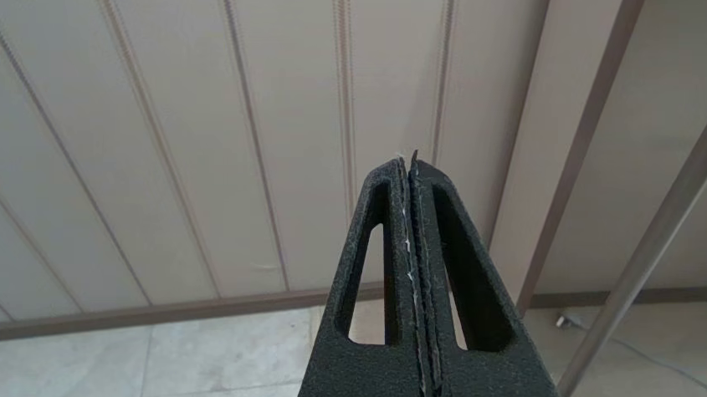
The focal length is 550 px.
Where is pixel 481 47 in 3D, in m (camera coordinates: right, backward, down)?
(0.148, -0.640, -0.177)

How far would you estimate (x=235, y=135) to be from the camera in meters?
0.701

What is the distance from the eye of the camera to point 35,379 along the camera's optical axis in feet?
3.019

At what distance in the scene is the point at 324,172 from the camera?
29.98 inches

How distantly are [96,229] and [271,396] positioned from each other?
37.4 centimetres

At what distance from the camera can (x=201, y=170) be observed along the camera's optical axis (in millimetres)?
739

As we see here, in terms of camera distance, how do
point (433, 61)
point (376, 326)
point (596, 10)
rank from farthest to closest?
point (376, 326)
point (433, 61)
point (596, 10)

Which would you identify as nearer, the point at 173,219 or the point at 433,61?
the point at 433,61

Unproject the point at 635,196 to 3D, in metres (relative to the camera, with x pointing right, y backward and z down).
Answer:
(0.415, -0.805, -0.003)

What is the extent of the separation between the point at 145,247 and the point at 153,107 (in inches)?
10.78

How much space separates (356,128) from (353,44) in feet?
0.401

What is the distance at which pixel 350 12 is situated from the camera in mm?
592

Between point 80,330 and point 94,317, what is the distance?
44 millimetres

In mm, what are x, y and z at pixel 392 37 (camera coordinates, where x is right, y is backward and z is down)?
(43, -619, -183)

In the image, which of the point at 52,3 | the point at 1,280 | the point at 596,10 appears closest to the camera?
the point at 596,10

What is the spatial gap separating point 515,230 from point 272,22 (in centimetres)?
43.2

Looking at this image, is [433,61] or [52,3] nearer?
[52,3]

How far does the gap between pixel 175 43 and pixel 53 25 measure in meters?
0.122

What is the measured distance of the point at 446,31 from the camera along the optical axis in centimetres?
62.1

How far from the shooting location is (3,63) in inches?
23.39

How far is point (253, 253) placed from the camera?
0.879 metres

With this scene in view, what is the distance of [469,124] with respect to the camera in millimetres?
726
